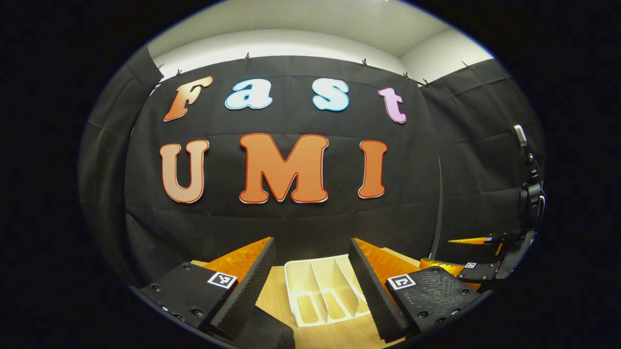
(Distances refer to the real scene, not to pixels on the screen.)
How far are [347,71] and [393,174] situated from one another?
0.76m

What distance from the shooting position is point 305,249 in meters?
0.67

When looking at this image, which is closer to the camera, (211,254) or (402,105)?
(211,254)

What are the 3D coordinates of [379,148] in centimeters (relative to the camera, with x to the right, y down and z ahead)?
(35.0, -15.1, 73.3)

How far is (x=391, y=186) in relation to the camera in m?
0.74

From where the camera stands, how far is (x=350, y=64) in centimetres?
78.2

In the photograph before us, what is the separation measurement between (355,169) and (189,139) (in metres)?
0.80

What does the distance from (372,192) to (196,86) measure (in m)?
1.15

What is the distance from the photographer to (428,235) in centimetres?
81.3

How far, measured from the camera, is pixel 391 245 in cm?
73.7

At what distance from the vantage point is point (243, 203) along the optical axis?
1.973 feet

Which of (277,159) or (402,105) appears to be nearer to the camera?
(277,159)

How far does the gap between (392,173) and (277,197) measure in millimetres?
590

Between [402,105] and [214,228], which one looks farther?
[402,105]

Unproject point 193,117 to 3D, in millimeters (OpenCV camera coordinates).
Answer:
(-573, -323, 572)

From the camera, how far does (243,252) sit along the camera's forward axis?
0.338 feet

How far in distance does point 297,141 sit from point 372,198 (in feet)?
1.50

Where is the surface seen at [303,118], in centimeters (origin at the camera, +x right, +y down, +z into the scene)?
(-3.3, -28.8, 67.2)

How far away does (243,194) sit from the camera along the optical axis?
59.1 centimetres

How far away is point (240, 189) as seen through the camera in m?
0.60

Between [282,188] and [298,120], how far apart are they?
13.56 inches
